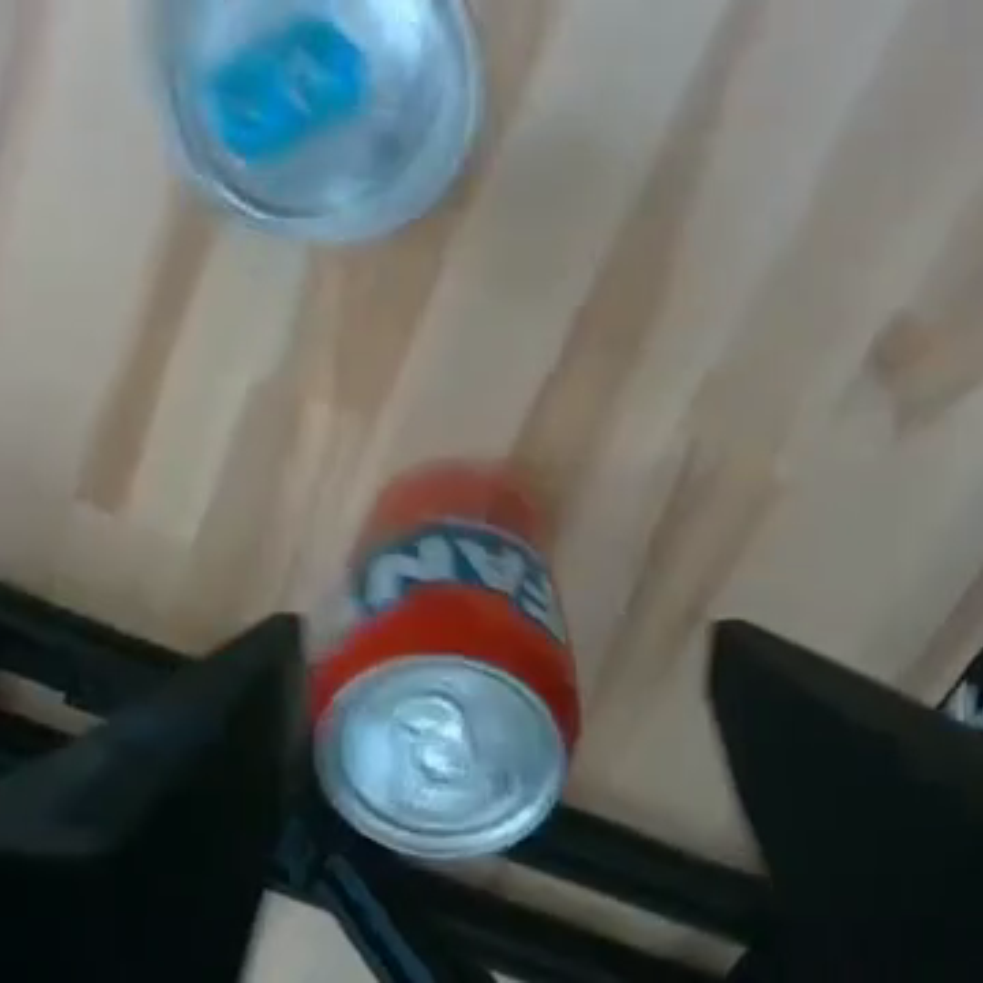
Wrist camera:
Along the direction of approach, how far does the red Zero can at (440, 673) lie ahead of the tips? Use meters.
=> 0.071
